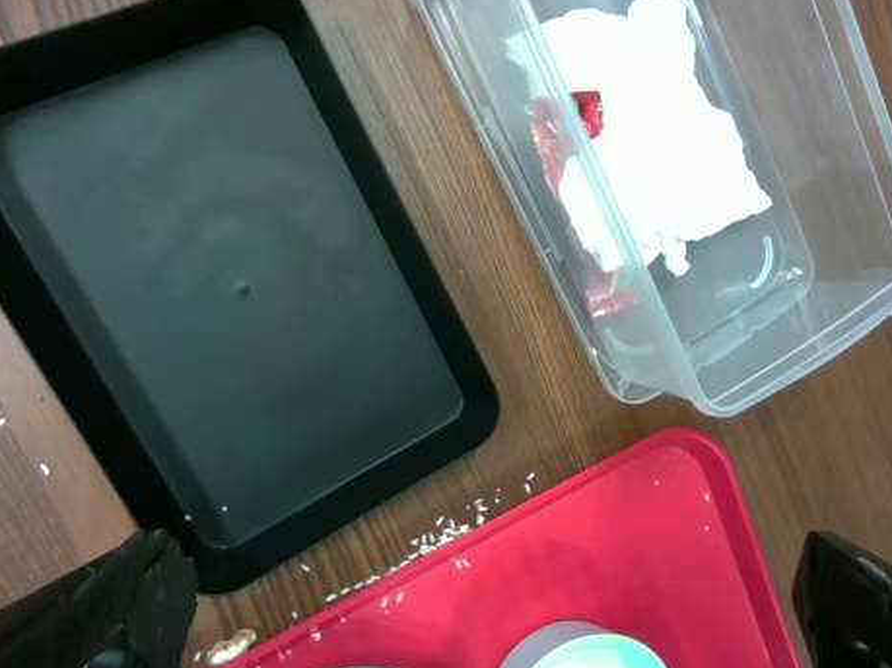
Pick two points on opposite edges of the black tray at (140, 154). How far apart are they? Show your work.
Actual size ≈ 20.3 cm
Edges: (36, 357), (376, 155)
Apparent size = √((376 - 36)² + (357 - 155)²) = 395 px
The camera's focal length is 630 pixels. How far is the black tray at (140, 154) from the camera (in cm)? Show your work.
Depth = focal length × actual size / apparent size = 630 × 20.3 / 395 = 32.4 cm
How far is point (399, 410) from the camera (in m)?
0.373
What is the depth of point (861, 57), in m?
0.352
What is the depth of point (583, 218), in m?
0.373
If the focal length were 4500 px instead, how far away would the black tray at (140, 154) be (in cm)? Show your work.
Depth = focal length × actual size / apparent size = 4500 × 20.3 / 395 = 231.3 cm
